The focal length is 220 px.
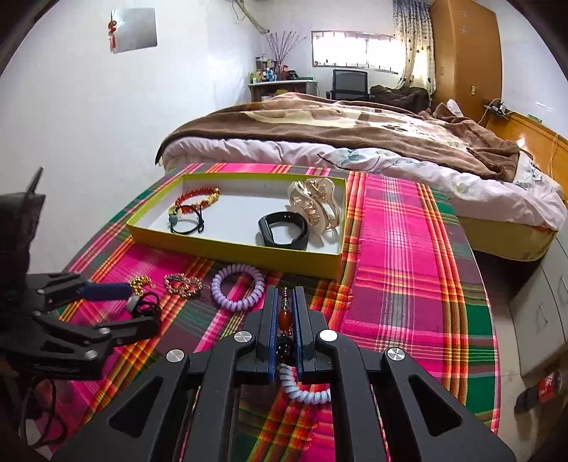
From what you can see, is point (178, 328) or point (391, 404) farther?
point (178, 328)

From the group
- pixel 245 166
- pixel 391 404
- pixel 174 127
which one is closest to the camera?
pixel 391 404

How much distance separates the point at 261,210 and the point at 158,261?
0.492 ft

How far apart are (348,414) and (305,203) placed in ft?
0.797

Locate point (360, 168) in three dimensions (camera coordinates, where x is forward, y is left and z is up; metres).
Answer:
(0.576, -0.225, 0.199)

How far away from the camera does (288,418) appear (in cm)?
11.1

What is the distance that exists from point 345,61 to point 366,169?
251.3cm

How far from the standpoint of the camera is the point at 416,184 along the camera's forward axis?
341mm

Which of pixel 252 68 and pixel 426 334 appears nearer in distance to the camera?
pixel 426 334

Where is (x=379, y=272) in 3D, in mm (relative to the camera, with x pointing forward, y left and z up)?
(203, -98, -34)

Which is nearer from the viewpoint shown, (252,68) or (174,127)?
(174,127)

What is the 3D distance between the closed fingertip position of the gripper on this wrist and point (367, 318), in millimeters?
87

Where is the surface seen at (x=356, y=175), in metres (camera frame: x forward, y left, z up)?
(0.368, -0.135, 0.115)

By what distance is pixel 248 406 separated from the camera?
0.392ft

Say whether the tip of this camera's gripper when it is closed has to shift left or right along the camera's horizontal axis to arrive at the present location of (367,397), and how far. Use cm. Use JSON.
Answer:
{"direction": "right", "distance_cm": 2.2}

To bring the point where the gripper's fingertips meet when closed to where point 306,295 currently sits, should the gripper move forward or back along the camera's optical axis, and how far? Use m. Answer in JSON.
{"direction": "forward", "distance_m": 0.064}

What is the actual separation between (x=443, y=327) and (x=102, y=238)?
0.479 metres

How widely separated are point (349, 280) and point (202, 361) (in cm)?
16.2

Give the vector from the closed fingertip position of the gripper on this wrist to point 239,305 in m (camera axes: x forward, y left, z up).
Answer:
(0.050, 0.038, -0.021)

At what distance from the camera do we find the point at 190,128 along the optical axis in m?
0.775

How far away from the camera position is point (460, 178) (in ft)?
1.647

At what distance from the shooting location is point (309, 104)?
118.0 cm

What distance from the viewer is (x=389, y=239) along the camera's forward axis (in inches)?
9.42

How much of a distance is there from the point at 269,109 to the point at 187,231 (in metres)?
1.028

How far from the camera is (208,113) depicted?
1724mm

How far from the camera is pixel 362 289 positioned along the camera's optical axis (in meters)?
0.191

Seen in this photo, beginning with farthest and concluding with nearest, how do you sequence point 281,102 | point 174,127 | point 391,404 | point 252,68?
point 252,68 → point 174,127 → point 281,102 → point 391,404
